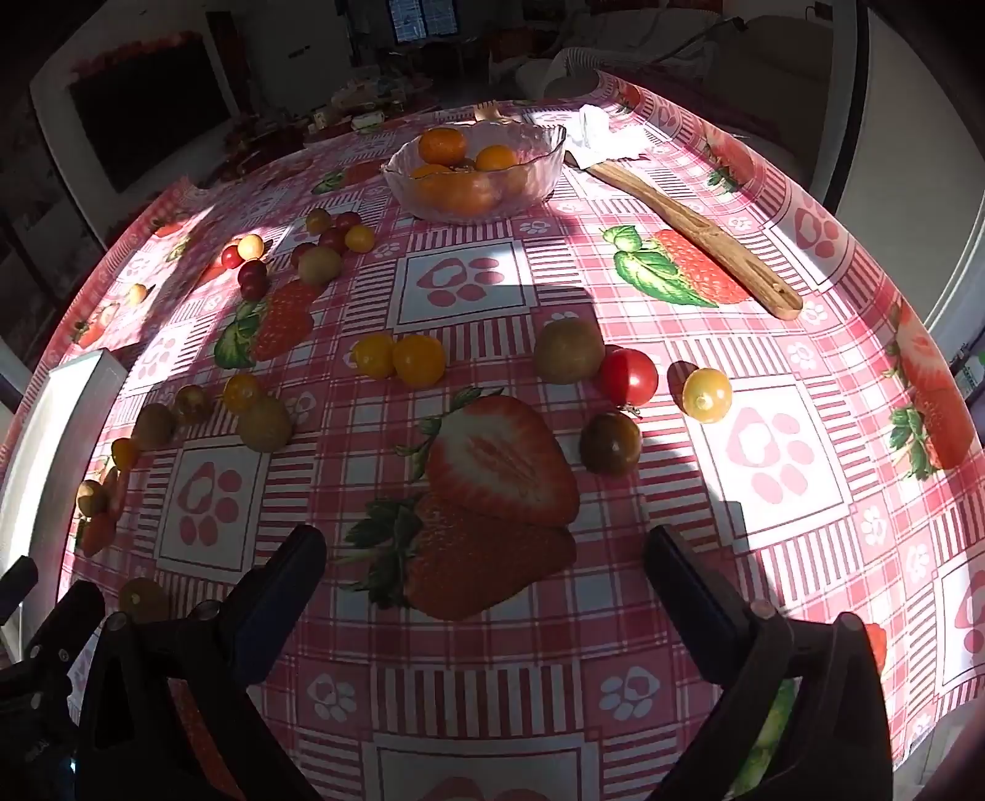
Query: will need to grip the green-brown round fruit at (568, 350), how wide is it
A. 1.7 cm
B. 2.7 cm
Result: B
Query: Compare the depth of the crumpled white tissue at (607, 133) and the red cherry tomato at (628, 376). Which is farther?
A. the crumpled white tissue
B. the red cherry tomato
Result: A
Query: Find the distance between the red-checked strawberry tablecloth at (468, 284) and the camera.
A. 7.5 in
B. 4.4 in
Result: A
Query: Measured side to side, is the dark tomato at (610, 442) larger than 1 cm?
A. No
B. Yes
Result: B
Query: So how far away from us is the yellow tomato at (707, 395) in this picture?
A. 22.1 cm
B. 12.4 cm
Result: B
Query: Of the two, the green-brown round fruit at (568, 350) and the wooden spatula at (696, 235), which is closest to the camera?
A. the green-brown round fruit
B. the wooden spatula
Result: A
